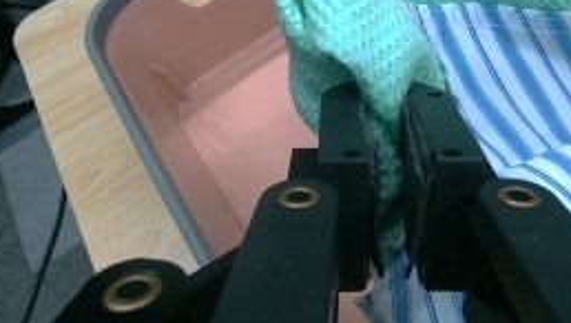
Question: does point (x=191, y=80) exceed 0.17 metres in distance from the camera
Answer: Yes.

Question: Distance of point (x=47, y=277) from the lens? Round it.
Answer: 119 centimetres.

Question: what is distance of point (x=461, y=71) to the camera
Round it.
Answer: 13 centimetres.

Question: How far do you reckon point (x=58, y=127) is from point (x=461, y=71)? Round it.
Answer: 31 centimetres.

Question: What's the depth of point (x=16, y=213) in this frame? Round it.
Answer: 129 centimetres.

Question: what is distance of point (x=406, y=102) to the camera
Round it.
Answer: 10 centimetres.

